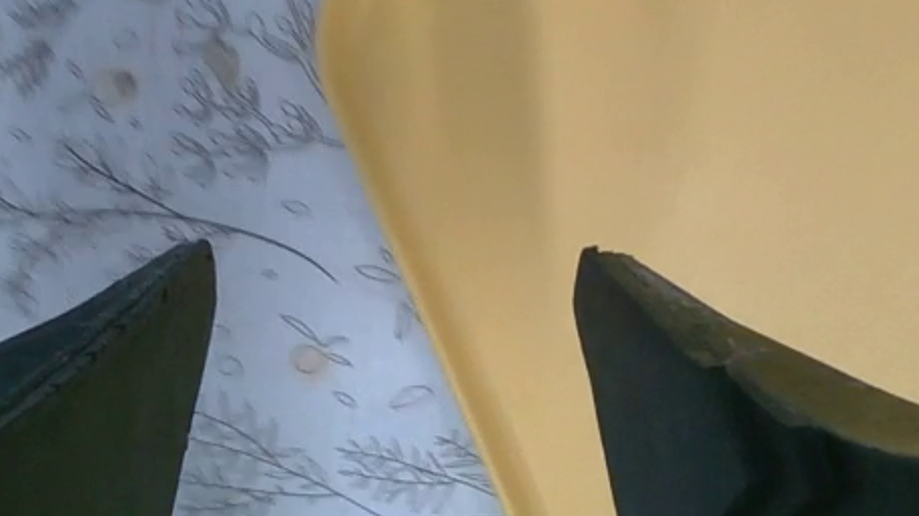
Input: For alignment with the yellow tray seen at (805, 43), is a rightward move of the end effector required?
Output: yep
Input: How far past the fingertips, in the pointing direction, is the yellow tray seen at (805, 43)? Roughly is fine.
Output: 0.07 m in the pointing direction.
